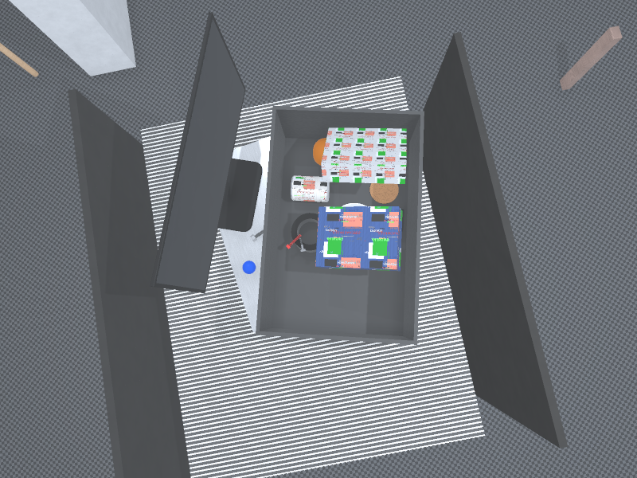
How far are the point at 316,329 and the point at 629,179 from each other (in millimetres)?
1640

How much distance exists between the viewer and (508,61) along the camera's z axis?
2266mm

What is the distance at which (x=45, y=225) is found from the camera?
2261mm

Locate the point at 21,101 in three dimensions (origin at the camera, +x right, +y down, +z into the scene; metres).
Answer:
(-1.423, -0.659, 2.357)

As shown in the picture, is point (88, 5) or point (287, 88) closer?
point (88, 5)

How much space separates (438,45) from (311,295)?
4.868 feet

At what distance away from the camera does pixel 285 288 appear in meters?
1.453

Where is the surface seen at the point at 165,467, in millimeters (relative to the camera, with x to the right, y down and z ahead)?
(-425, 632, 1361)

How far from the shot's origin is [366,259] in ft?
4.124

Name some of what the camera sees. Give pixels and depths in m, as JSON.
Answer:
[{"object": "box", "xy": [359, 237], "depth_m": 1.270}, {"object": "monitor", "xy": [207, 173], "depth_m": 1.240}, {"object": "can", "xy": [309, 189], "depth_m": 1.419}]

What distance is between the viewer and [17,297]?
2219 mm

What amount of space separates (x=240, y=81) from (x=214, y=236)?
1.472ft

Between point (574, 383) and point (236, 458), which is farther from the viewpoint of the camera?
point (574, 383)

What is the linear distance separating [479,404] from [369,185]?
45.28 inches

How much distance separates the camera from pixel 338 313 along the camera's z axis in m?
1.435

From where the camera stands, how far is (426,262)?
4.756 ft

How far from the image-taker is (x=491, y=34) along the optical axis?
2289mm

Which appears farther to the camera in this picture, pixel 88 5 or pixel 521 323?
pixel 88 5
